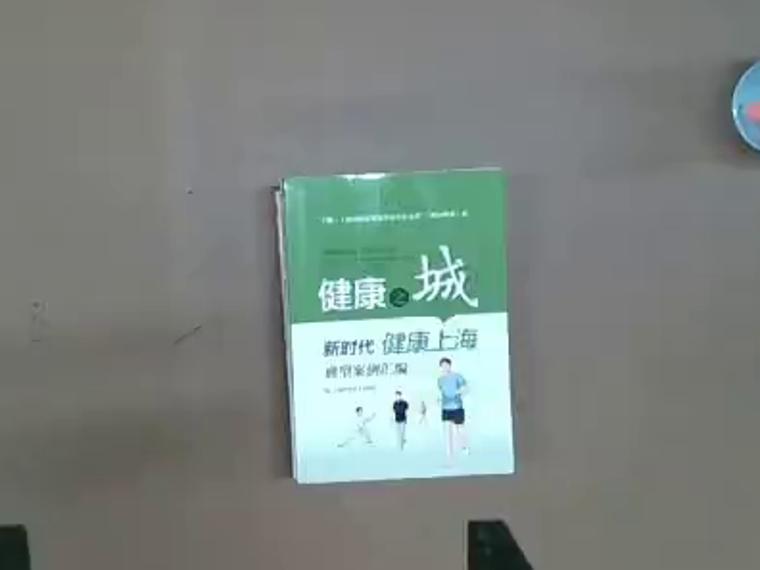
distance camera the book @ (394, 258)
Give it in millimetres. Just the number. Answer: 575
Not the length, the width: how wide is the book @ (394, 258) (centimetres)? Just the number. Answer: 17.5
